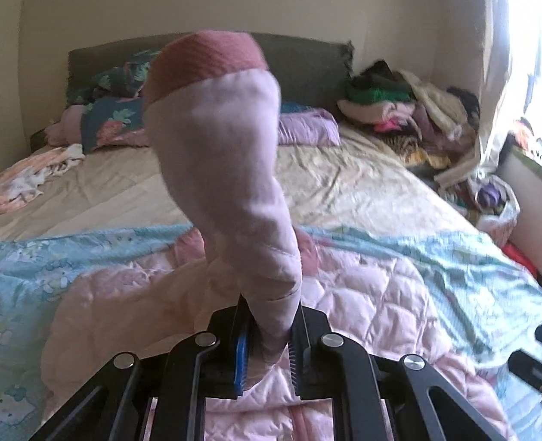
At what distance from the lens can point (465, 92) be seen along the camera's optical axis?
1453 millimetres

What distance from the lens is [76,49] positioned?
4.248ft

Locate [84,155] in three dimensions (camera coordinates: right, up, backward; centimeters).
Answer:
(-79.2, 27.9, -90.1)

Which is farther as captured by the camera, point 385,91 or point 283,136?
point 385,91

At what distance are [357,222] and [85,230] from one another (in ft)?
2.094

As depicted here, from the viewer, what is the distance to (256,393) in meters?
0.214

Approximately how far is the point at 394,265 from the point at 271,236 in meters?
0.393

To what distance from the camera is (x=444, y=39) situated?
1569 mm

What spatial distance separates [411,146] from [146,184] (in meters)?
1.451

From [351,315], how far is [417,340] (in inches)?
3.88

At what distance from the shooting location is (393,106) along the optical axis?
137.5cm

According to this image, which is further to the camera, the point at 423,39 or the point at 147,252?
the point at 423,39

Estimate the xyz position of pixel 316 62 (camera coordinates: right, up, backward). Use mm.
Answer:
(326, 1132, -1639)

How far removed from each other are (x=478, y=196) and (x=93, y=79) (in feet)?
7.447

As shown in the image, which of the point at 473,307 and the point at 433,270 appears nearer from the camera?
the point at 473,307

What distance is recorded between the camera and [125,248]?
43.3 cm

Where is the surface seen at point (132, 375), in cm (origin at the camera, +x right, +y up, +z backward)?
(-3.7, -4.1, -5.5)

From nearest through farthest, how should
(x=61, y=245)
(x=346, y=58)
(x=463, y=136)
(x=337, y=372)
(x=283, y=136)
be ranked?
(x=337, y=372) < (x=61, y=245) < (x=283, y=136) < (x=463, y=136) < (x=346, y=58)

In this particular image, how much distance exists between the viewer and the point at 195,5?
1435mm

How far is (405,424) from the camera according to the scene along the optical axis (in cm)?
4.5

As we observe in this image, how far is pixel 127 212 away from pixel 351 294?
1.719 ft

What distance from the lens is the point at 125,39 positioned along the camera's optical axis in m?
1.420

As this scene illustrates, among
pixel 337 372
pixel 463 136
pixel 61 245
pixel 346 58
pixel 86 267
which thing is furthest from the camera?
pixel 346 58
